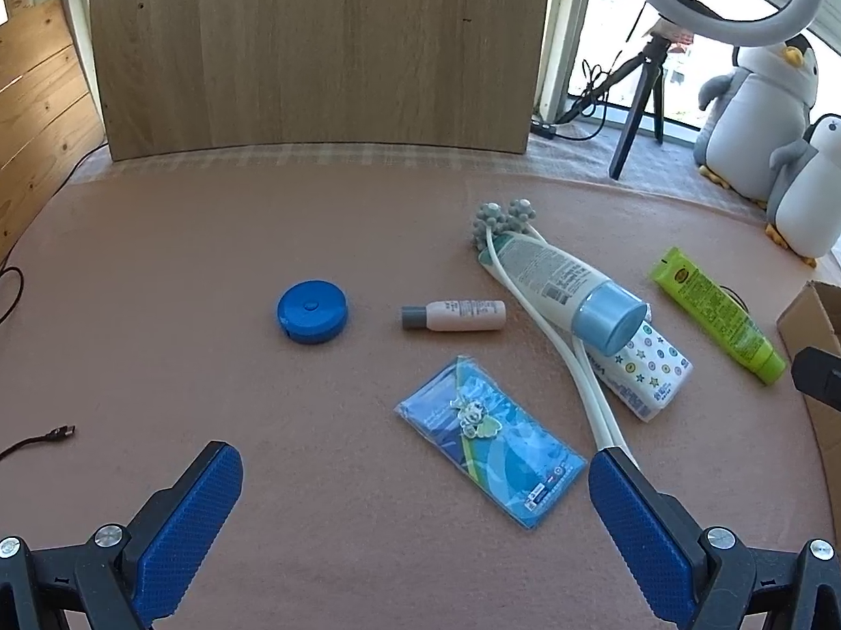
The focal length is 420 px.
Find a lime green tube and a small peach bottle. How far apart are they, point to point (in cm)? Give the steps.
Lime green tube: pixel (712, 308), depth ~ 30.2 cm
Small peach bottle: pixel (442, 314), depth ~ 28.4 cm
Offset across the image ~ 24.1 cm
Depth offset = 30.2 - 28.4 = 1.8 cm
Total distance = sqrt(offset across the image**2 + depth offset**2) = sqrt(24.1**2 + 1.8**2) = 24.2 cm
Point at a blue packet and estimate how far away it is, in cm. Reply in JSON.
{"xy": [461, 409], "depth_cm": 25.2}
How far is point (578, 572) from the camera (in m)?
0.197
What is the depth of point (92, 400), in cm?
24.2
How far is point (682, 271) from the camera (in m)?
0.320
